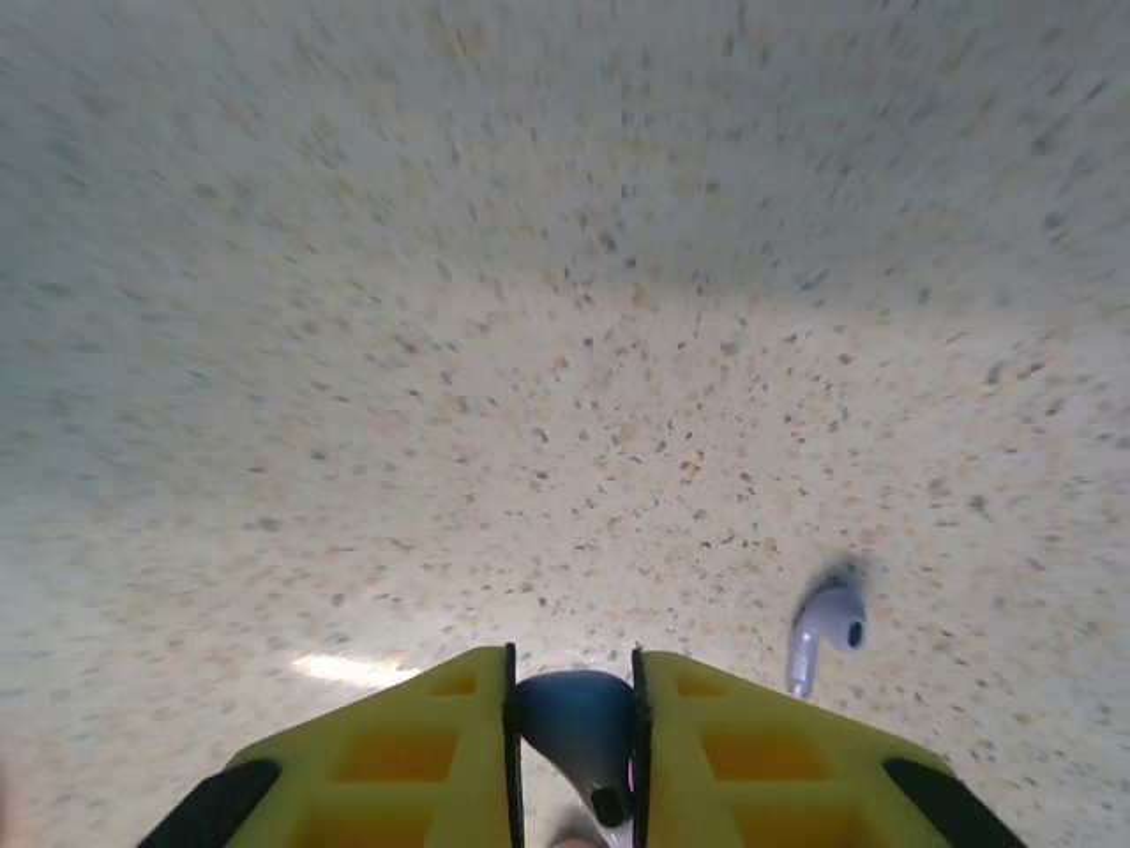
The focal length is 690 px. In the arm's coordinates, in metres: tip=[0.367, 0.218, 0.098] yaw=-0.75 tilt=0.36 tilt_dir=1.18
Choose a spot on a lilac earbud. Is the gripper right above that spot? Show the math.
Lilac earbud: pixel (580, 734)
Where the gripper would land: (577, 688)
Offset right in the picture ≈ 0.003 m
Offset up in the picture ≈ 0.000 m
Picture right, in the arm's axes = (cos(yaw), sin(yaw)) = (cos(-0.75), sin(-0.75)) = (0.732, -0.682)
Picture up, in the arm's axes = (-sin(yaw), cos(yaw)) = (0.682, 0.732)
Move = offset right * picture right + offset up * picture up = 0.003 * (0.732, -0.682) + 0.000 * (0.682, 0.732) = (0.002, -0.002) m
Goal = tip + move = (0.367, 0.218) + (0.002, -0.002) = (0.369, 0.216) m
Length of the move = sqrt(0.002^2 + (-0.002)^2) = 0.003 m
Lined up (within 0.02 m)? 0.003 < 0.02, so yes
